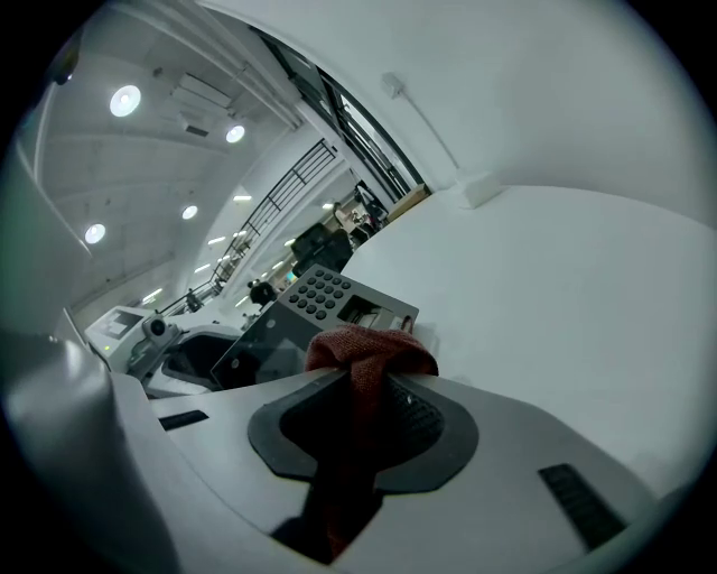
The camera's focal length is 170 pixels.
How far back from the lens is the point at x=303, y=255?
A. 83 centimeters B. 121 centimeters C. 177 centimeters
B
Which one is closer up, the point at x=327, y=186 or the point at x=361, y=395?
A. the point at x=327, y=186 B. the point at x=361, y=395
B
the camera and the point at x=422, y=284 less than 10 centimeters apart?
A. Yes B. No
B
